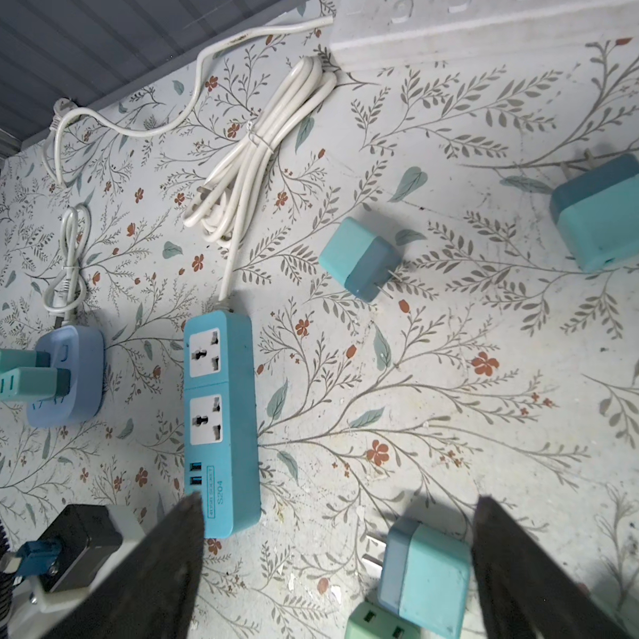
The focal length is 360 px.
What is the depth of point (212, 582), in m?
0.289
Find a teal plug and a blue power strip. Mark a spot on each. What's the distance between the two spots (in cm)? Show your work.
Teal plug: at (610, 214), depth ≈ 18.5 cm
Blue power strip: at (220, 437), depth ≈ 27.5 cm
Difference in the image plane ≈ 26.9 cm
Depth difference = 27.5 - 18.5 = 9.0 cm
Straight-line distance = √(difference in the image plane² + depth difference²) = √(26.9² + 9.0²) = 28.4 cm
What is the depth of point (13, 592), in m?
0.190
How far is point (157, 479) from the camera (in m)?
0.335
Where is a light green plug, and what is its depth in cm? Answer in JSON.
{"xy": [0, 360], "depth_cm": 35.7}
